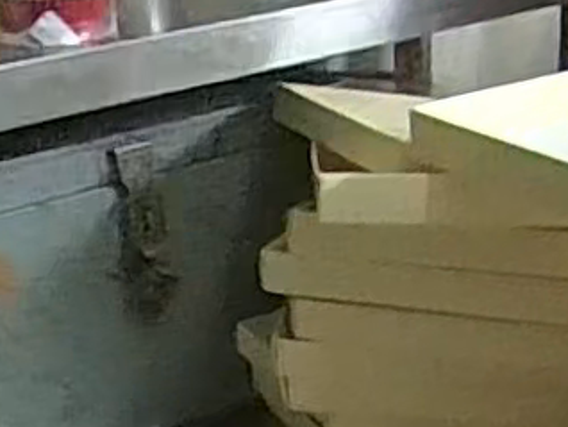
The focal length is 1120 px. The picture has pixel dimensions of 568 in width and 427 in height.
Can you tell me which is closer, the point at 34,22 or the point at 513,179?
the point at 513,179

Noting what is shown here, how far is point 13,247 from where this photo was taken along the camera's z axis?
71.8cm

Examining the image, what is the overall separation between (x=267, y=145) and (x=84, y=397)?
221mm

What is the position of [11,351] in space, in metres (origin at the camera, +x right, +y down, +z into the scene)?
(-0.182, 0.092, 0.739)

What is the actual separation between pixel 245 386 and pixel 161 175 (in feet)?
0.61

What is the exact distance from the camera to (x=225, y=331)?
82.8cm

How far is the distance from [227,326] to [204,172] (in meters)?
0.13

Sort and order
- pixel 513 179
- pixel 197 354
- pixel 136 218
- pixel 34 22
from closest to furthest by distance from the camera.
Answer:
pixel 513 179 → pixel 34 22 → pixel 136 218 → pixel 197 354

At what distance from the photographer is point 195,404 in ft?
2.77

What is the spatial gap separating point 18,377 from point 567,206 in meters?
0.40

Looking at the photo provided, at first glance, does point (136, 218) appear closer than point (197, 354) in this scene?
Yes

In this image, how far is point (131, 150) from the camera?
0.73 m

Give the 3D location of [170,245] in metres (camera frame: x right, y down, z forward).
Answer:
(-0.079, 0.022, 0.778)

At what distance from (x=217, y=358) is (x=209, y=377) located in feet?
0.06

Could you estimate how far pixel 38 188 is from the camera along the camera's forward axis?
0.71 m

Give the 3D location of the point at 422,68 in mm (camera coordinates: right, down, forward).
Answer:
(133, -138, 1081)

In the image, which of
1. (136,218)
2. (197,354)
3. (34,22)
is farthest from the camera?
(197,354)

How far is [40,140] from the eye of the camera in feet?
2.30

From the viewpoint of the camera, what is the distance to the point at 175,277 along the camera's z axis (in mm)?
794

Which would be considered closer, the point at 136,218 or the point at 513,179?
the point at 513,179

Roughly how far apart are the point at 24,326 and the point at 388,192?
0.31m

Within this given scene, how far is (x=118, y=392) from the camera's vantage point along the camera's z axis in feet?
2.64

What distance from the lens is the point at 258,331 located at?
2.570 feet
